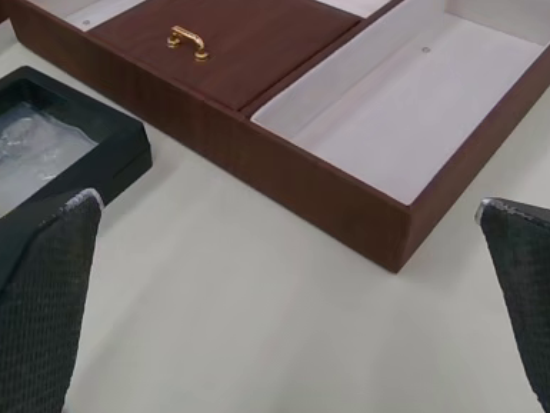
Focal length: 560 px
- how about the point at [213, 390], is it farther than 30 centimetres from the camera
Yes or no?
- No.
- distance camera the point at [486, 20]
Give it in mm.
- 255 millimetres.
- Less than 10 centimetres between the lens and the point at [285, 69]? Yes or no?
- No.
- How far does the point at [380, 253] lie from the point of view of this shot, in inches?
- 6.7 inches.
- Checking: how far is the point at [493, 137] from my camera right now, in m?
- 0.193 metres.
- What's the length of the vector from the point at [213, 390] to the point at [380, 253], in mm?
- 62 millimetres.
